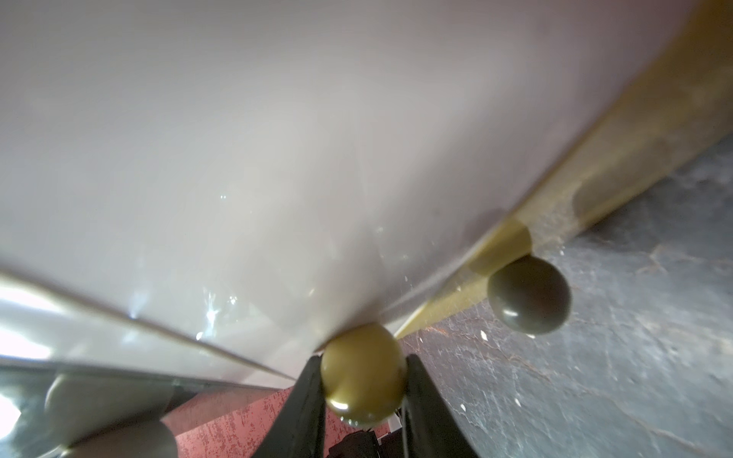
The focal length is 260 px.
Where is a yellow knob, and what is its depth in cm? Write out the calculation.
Pixel: (362, 360)
Edge pixels: (322, 385), (406, 368)
Size in pixels = √((406 − 322)² + (385 − 368)²) = 86 px
Actual size ≈ 2.7 cm
Depth = focal length × actual size ÷ size in pixels = 260 × 2.7 ÷ 86 = 8.2 cm
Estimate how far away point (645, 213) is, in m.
0.089
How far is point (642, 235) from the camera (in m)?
0.091
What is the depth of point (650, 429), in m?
0.105
